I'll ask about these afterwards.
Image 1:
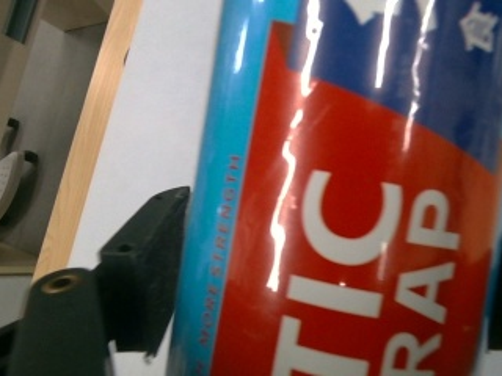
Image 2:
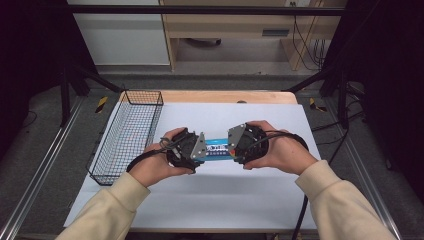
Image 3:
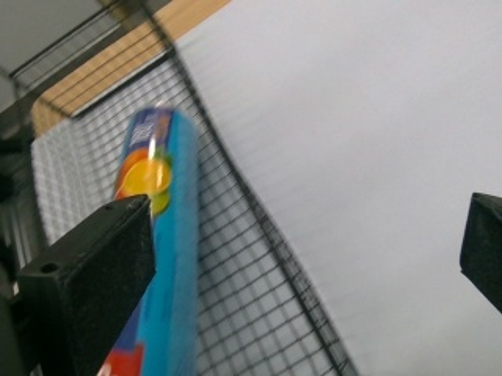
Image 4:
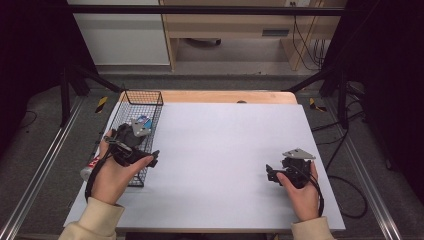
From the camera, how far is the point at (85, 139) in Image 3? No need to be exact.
Estimated at 376 millimetres.
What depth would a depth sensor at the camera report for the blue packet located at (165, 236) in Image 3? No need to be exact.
Close to 209 millimetres.
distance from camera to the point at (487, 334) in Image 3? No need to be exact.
Looks like 196 millimetres.
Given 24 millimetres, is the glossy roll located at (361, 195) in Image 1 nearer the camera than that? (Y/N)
N
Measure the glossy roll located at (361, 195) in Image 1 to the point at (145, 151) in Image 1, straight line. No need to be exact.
Close to 311 millimetres.
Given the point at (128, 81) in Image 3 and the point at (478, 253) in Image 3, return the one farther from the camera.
The farther one is the point at (128, 81) in Image 3.
